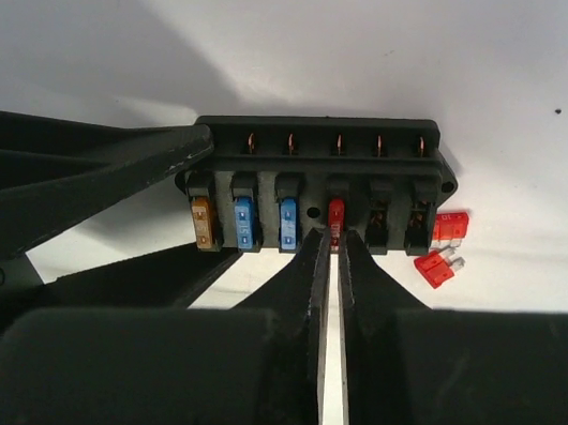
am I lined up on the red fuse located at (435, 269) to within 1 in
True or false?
false
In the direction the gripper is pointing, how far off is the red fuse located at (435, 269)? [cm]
1.6
